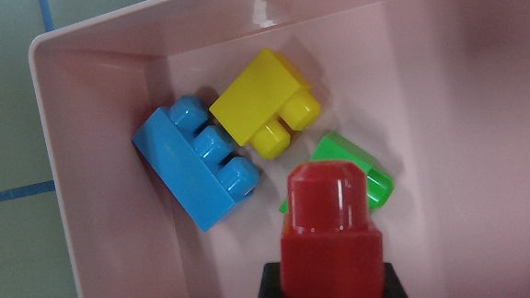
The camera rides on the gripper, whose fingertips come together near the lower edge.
[request] Find: distance between gripper tips and the block at <189, 152>.
[reply] Roughly 19.2 cm
